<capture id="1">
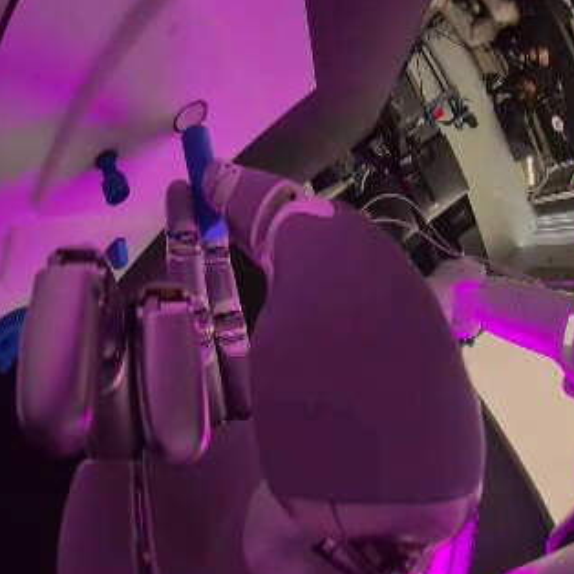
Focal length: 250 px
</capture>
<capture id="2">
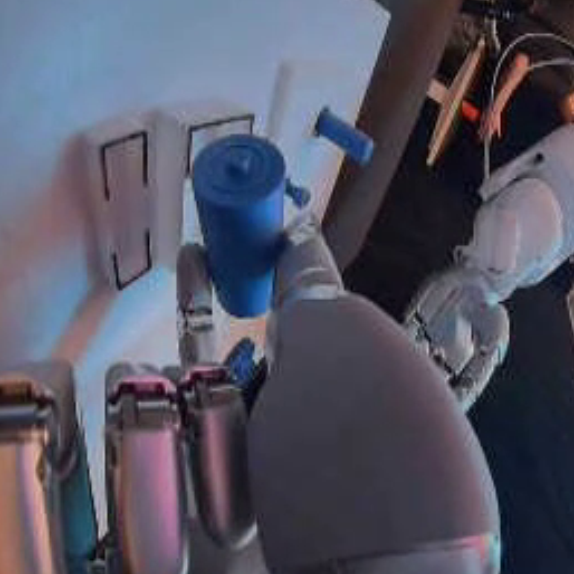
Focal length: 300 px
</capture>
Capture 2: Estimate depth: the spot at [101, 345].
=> 13.7 cm
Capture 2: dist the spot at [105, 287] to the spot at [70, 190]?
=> 4.5 cm
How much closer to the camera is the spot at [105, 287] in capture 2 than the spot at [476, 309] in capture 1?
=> 26.0 cm
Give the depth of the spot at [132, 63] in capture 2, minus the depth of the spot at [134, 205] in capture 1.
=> -6.8 cm
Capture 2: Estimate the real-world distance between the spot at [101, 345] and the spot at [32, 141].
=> 9.3 cm
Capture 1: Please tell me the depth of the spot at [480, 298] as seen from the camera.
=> 38.1 cm
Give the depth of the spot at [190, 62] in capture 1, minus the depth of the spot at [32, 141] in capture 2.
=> 2.0 cm
